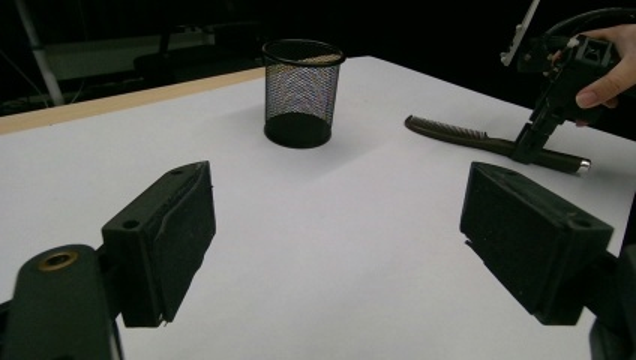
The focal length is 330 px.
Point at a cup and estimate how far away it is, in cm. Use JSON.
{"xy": [290, 83], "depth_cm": 33.1}
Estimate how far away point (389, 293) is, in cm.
23.0
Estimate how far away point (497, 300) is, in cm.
23.3
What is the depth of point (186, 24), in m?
0.958
